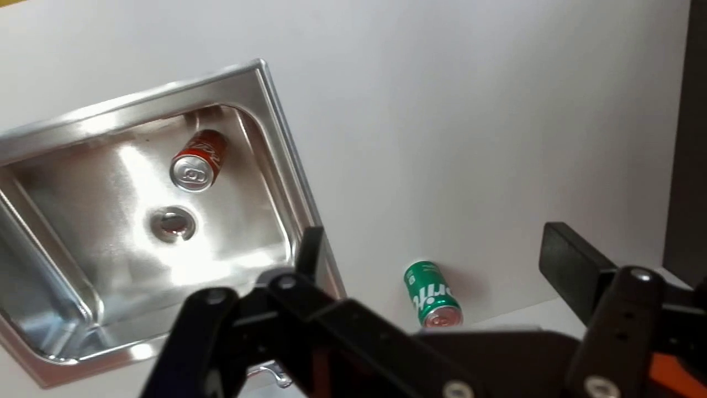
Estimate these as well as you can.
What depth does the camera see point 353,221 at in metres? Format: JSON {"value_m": 0.565}
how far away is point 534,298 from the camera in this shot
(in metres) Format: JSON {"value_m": 0.675}
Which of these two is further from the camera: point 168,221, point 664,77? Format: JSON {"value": "point 168,221"}
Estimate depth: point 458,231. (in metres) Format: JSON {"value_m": 0.596}
